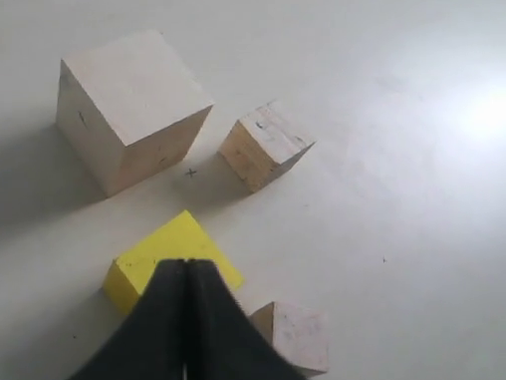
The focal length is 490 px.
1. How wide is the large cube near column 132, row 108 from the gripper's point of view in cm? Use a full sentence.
Width-wise, the large cube near column 132, row 108 comes in at 10.6 cm.
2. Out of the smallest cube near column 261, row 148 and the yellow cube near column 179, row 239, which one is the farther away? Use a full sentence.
Of the two, the smallest cube near column 261, row 148 and the yellow cube near column 179, row 239, the farther is the smallest cube.
